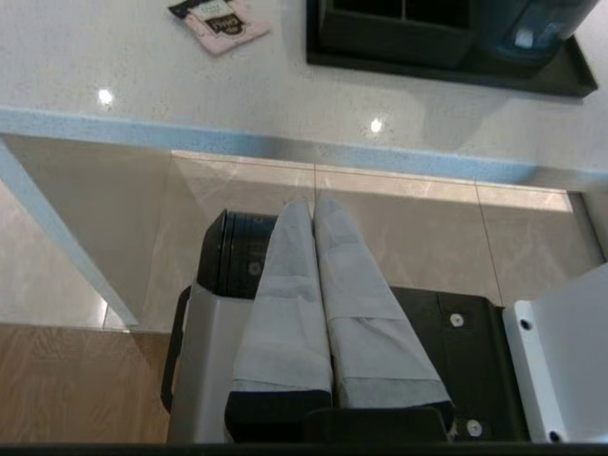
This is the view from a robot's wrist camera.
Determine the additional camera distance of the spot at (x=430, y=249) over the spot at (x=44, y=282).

Looks like 11.2 inches.

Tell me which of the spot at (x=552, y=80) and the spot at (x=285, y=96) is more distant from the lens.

the spot at (x=552, y=80)

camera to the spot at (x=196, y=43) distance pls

18.1 inches or so.

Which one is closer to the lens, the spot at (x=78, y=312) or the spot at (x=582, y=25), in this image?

I'd say the spot at (x=582, y=25).

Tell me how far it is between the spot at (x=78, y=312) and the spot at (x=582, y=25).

Around 47.5 inches, point to point.

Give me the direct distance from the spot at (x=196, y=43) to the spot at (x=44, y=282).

My estimate is 36.4 inches.

